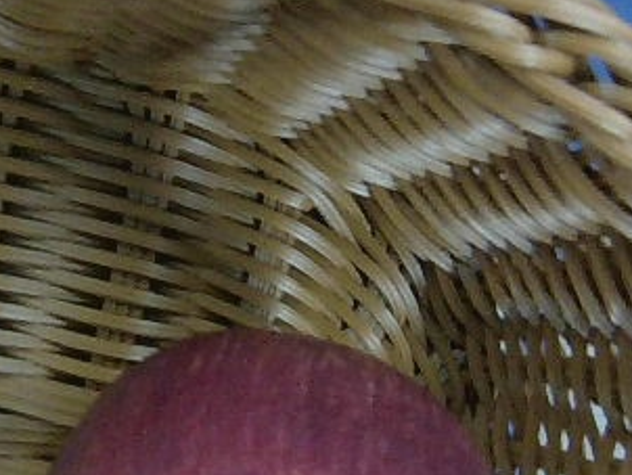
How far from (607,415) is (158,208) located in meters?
0.098

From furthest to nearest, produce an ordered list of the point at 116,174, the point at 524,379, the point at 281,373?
1. the point at 524,379
2. the point at 116,174
3. the point at 281,373

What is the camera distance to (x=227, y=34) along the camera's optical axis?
16.6 cm

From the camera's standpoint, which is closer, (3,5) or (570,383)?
(3,5)

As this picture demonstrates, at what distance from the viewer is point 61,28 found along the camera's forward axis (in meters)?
0.173

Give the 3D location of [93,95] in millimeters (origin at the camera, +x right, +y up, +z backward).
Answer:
(-44, 29, -191)

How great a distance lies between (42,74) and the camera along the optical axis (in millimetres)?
188

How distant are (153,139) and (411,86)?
0.056m

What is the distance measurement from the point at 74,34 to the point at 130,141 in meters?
0.027

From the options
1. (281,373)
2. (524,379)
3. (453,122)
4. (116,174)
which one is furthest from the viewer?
(524,379)

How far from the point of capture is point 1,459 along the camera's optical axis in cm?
19.9

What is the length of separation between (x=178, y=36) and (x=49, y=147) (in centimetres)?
3.9

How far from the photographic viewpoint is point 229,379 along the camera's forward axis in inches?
5.36

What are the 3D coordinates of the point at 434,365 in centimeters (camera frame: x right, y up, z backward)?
(2.6, -2.8, -22.2)

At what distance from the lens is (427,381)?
0.723ft

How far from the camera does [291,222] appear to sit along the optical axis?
0.672 feet

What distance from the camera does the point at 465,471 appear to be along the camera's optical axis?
13.9cm

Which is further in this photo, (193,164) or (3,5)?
(193,164)

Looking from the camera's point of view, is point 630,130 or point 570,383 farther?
point 570,383

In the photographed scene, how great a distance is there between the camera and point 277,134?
0.655 feet

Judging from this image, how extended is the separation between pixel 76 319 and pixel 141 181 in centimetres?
3.2

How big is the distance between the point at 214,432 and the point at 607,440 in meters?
0.108

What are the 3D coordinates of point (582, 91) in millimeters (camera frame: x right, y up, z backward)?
(38, 21, -148)
